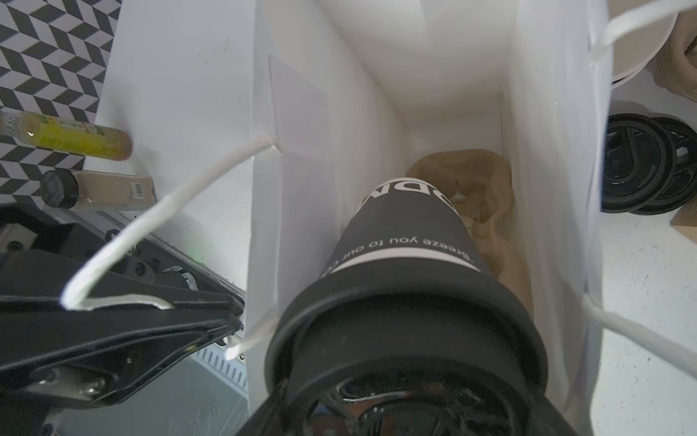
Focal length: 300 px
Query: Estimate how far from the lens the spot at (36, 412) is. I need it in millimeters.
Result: About 139 millimeters from the camera.
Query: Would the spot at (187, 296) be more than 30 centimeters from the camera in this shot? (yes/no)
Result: no
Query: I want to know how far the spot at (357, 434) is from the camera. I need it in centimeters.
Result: Depth: 7.8 centimeters.
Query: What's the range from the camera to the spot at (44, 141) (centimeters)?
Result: Around 43.1 centimeters.
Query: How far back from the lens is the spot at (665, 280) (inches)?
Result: I'd say 10.1 inches.
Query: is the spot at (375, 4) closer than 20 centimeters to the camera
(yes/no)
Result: yes
